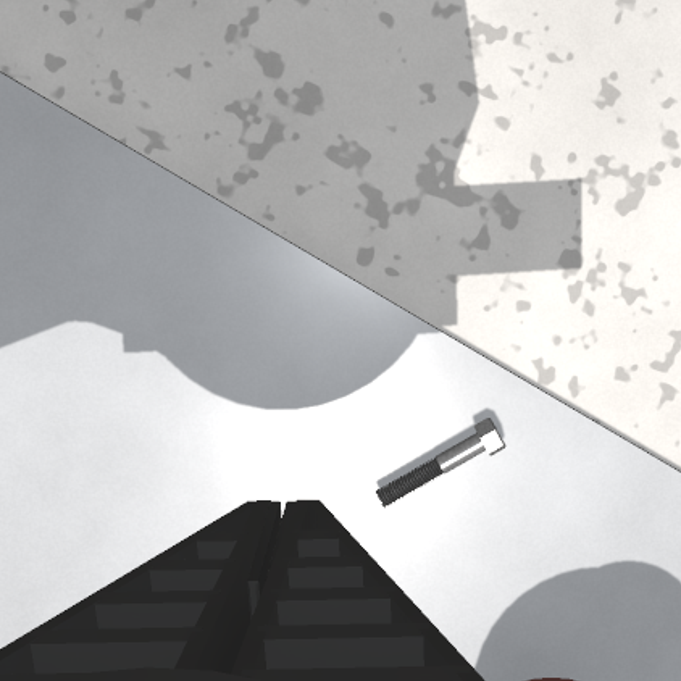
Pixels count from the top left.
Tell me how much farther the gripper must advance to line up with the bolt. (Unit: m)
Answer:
~0.07 meters.
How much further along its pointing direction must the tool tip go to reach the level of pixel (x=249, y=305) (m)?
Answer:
~0.08 meters.
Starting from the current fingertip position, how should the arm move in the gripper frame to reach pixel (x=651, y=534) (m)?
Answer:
0.08 meters to the right; 0.05 meters down; 0.07 meters forward.
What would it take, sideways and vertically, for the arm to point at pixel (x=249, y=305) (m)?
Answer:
0.02 meters to the left; 0.01 meters up.
